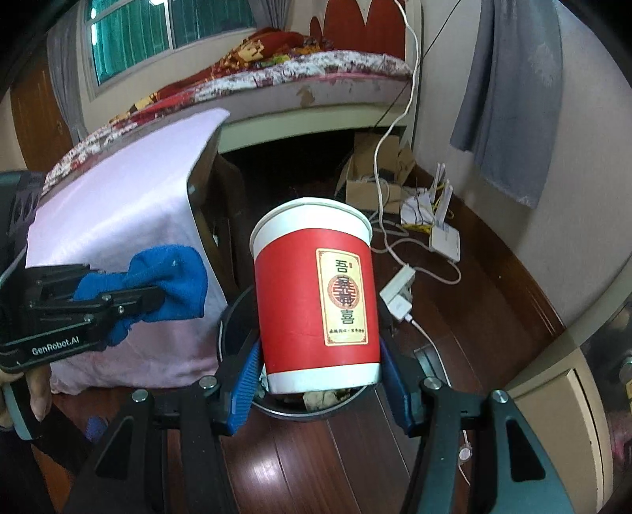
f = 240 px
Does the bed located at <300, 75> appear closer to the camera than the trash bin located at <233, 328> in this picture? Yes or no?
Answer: no
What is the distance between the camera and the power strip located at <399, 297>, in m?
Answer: ~0.559 m
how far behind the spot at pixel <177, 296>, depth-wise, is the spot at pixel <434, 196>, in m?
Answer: ~0.697 m
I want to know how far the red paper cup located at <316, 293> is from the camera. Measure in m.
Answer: ~0.094 m
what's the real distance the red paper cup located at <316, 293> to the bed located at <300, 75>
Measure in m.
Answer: ~0.826 m
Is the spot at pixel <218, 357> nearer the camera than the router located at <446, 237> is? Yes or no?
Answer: yes
